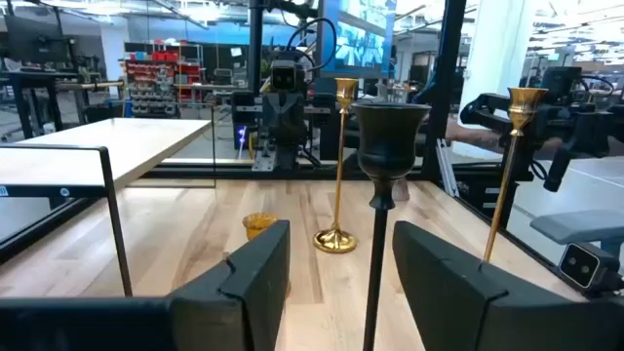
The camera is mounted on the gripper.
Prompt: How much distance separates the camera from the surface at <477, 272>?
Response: 6.8 centimeters

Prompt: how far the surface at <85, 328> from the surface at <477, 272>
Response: 7.0 centimeters

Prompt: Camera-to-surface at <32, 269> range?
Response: 41.8 centimeters

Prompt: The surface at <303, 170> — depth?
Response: 81.5 centimeters

